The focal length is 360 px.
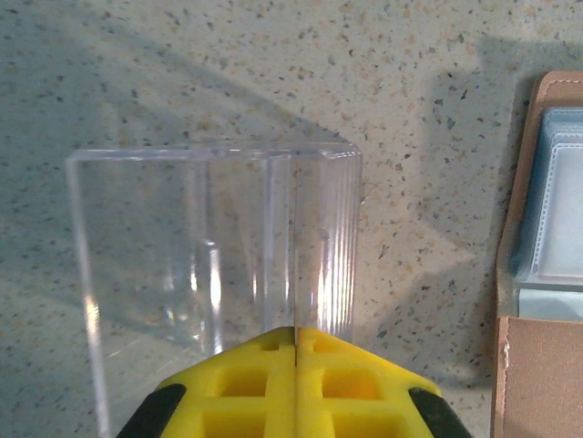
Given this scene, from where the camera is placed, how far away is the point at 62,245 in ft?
0.529

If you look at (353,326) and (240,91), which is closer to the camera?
(240,91)

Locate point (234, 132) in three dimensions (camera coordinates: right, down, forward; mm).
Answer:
(-24, -35, 147)

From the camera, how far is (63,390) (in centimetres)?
17.9

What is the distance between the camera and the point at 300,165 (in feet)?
0.485

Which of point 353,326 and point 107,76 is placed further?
point 353,326

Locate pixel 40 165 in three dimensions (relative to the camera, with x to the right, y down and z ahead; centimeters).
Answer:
(-11.0, -2.3, 15.3)

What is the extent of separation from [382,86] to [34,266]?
0.175m

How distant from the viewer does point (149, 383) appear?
0.176 meters

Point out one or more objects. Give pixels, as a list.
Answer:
- clear box (209,246)

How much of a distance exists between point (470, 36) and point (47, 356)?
0.239 metres

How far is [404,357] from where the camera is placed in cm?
16.7

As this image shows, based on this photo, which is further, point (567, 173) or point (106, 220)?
point (106, 220)

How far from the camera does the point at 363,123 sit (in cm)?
14.4

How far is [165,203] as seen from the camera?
155 mm

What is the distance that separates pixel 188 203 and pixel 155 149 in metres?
0.027

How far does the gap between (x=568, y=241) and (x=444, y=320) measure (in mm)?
60

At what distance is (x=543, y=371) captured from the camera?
15.5cm
